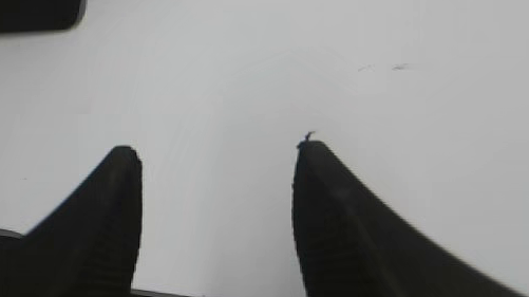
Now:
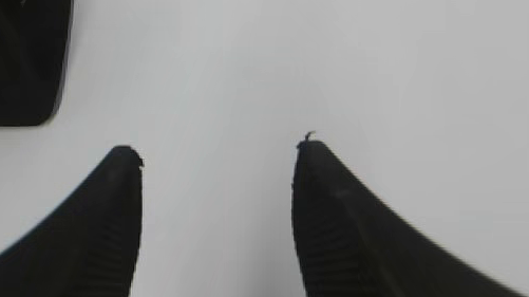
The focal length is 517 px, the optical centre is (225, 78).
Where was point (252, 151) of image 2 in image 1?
[283, 43]
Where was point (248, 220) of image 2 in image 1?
[286, 105]
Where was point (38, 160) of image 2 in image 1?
[66, 63]
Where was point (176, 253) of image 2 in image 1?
[215, 138]
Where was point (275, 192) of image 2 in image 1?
[311, 78]
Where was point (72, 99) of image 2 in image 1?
[95, 9]
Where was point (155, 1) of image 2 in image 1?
out of view
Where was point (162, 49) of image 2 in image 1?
out of view
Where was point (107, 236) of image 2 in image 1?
on the gripper
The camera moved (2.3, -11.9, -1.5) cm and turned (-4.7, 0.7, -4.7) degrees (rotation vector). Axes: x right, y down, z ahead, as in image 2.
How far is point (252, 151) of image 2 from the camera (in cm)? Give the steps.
Match in image 1: (283, 43)
Lens distortion: small
Corrected for the turn = (283, 43) rotated by (4.7, -0.7, 4.7) degrees = (282, 5)
Shift in y = 5 − 151 = -146 px
Pixels from centre = 5 − 78 = -73 px
Depth = (focal length × move down − pixels from centre × move ahead) ÷ shift = (517 × (-11.9) − (-73) × (-1.5)) ÷ (-146) = (-6152.3 − 109.5) ÷ (-146) = -6261.8 ÷ (-146) = 42.9 cm
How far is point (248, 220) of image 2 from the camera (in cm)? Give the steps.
Match in image 1: (286, 105)
Lens distortion: small
Corrected for the turn = (286, 105) rotated by (4.7, -0.7, 4.7) degrees = (279, 67)
Shift in y = 67 − 220 = -153 px
Pixels from centre = 67 − 78 = -11 px
Depth = (focal length × move down − pixels from centre × move ahead) ÷ shift = (517 × (-11.9) − (-11) × (-1.5)) ÷ (-153) = (-6152.3 − 16.5) ÷ (-153) = -6168.8 ÷ (-153) = 40.3 cm
